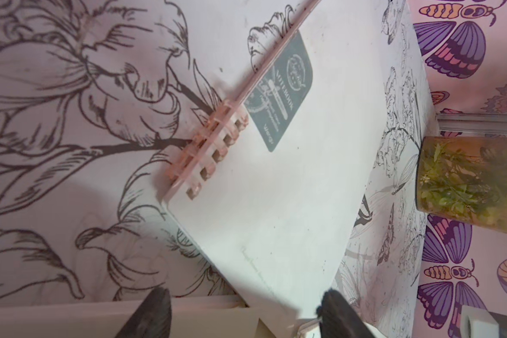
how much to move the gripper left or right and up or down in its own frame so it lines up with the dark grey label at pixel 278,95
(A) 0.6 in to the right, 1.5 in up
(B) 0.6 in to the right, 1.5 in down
A
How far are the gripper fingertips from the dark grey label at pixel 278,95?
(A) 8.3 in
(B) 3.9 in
B
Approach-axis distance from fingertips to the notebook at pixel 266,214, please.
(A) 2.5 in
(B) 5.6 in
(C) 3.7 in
A
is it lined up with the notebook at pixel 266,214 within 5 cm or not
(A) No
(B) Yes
B
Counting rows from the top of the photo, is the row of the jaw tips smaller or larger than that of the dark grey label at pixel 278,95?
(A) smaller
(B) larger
B
